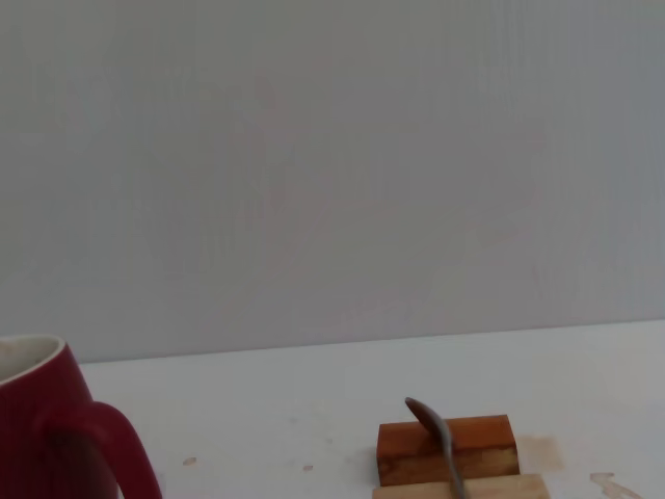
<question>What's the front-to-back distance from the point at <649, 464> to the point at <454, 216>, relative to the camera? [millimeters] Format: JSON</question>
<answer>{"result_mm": 165}</answer>
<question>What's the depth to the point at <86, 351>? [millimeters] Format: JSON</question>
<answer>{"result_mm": 502}</answer>
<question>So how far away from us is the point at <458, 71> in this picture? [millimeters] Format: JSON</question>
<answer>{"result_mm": 406}</answer>
